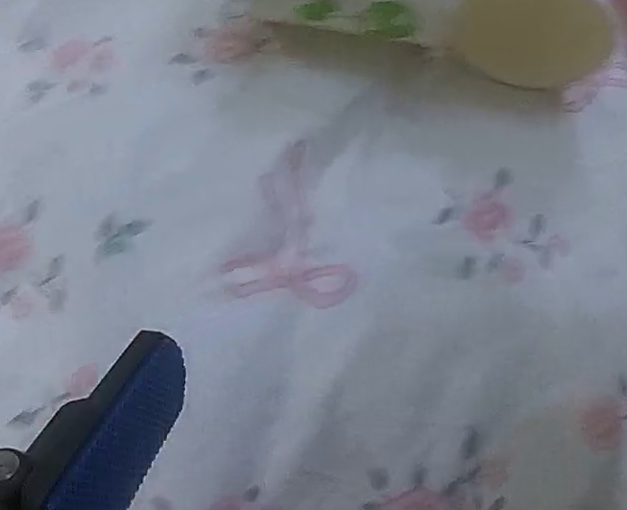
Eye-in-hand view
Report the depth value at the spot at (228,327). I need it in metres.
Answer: ~0.214 metres
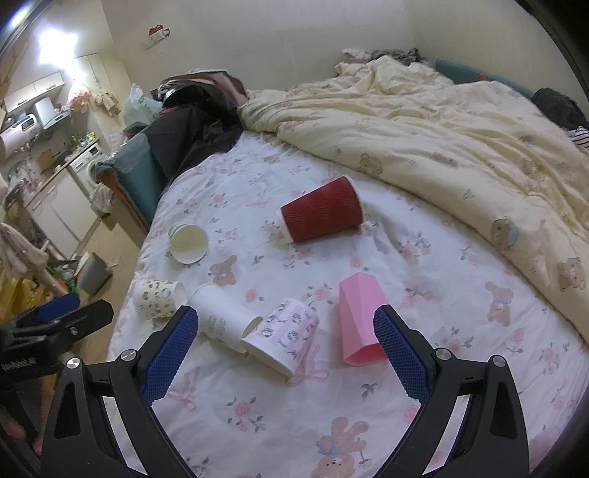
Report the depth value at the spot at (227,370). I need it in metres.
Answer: ~0.256 metres
